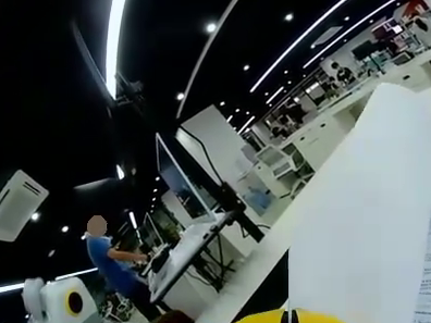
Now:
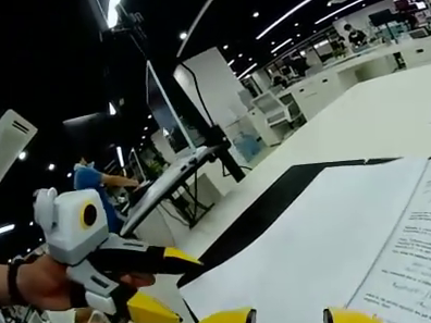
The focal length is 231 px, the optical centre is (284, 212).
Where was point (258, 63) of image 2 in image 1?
[256, 116]
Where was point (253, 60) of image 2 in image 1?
[250, 113]
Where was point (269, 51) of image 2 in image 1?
[264, 102]
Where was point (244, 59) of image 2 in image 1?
[241, 113]
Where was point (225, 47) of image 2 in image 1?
[222, 104]
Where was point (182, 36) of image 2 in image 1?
[179, 97]
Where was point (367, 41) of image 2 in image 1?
[355, 77]
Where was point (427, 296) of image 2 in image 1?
out of view
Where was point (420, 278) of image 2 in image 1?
out of view
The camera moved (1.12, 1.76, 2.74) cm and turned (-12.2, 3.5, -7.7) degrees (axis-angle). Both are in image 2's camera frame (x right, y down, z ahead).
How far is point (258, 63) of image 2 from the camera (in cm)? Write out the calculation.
In image 1: (256, 116)
Lens distortion: too large to triangulate
Depth ~ 465.0 cm
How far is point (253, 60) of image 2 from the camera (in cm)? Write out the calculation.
In image 1: (250, 113)
Lens distortion: too large to triangulate
Depth ~ 462.1 cm
